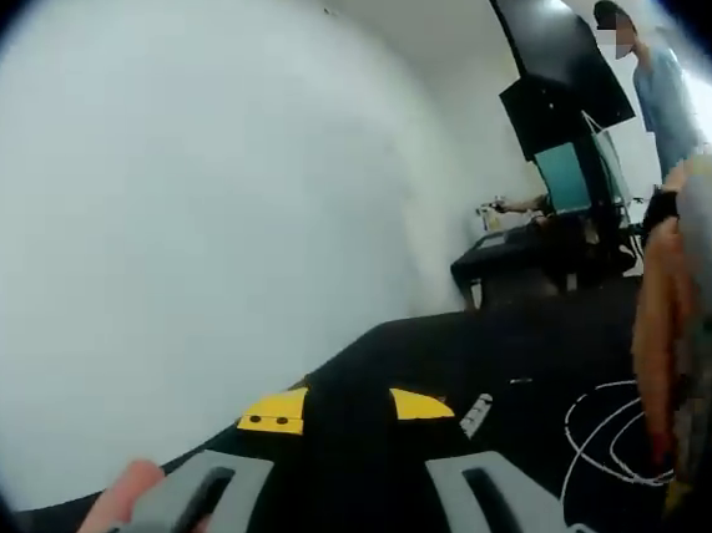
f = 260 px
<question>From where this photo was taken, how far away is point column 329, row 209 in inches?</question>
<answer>25.3 inches.</answer>
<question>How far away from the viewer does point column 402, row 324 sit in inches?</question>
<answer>24.0 inches.</answer>
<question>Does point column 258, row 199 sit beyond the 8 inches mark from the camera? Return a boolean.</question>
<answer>True</answer>
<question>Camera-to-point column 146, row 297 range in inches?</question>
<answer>11.2 inches.</answer>
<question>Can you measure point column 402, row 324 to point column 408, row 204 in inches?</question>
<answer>21.6 inches.</answer>
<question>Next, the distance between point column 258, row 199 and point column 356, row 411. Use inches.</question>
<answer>16.2 inches.</answer>
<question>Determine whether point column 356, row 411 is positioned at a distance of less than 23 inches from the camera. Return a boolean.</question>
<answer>True</answer>
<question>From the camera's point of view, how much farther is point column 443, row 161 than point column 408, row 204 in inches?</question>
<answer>22.7 inches.</answer>
